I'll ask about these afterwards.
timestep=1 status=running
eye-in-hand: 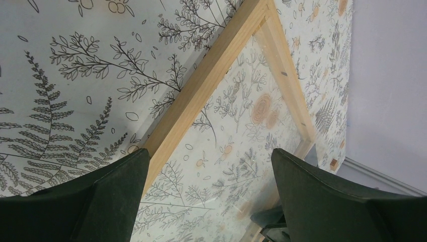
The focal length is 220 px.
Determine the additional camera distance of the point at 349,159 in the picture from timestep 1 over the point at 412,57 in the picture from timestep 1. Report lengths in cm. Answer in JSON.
{"estimate_cm": 60.8}
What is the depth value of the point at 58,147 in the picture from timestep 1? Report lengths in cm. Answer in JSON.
{"estimate_cm": 12.1}
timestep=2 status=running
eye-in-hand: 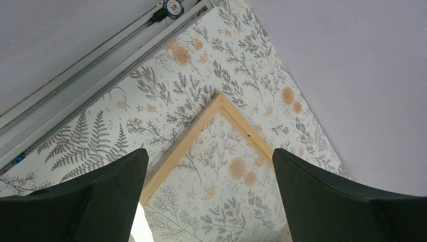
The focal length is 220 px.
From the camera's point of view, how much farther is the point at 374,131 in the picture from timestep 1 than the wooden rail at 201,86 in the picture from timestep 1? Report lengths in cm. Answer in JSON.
{"estimate_cm": 47.8}
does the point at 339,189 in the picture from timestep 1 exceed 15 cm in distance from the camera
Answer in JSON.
{"estimate": false}
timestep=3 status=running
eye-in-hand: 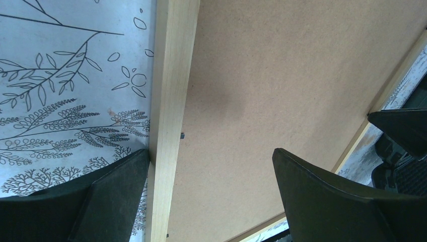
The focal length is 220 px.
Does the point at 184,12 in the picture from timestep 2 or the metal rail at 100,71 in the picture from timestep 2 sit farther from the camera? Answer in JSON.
{"estimate": "point at 184,12 in the picture from timestep 2"}
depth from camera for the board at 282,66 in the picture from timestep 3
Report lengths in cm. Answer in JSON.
{"estimate_cm": 16.5}
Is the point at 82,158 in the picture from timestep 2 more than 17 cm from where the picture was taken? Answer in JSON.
{"estimate": true}
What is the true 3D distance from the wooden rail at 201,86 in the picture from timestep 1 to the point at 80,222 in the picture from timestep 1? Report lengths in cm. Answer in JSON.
{"estimate_cm": 11.3}
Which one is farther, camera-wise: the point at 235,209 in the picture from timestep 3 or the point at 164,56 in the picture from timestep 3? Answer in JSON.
{"estimate": "point at 235,209 in the picture from timestep 3"}
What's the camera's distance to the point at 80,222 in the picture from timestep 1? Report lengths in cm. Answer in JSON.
{"estimate_cm": 7.2}
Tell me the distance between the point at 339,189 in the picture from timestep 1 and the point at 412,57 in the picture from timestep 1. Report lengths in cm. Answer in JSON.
{"estimate_cm": 43.3}
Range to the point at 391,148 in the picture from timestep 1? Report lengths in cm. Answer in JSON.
{"estimate_cm": 67.4}
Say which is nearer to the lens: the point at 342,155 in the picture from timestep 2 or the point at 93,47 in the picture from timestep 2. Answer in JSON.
{"estimate": "point at 93,47 in the picture from timestep 2"}
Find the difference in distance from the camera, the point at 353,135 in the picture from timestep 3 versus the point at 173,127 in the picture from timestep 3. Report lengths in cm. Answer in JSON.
{"estimate_cm": 19.1}
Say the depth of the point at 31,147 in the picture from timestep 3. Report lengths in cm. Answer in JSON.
{"estimate_cm": 11.0}
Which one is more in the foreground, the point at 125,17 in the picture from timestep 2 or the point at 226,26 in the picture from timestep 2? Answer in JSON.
{"estimate": "point at 125,17 in the picture from timestep 2"}
